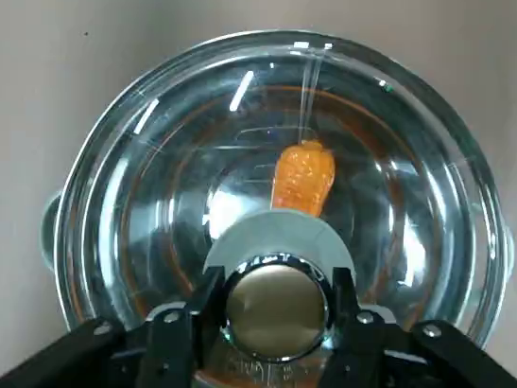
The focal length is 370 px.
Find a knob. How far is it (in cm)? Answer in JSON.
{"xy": [275, 306], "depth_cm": 13.6}
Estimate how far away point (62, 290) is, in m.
0.200
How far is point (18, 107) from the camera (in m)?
0.344
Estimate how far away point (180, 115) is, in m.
0.231
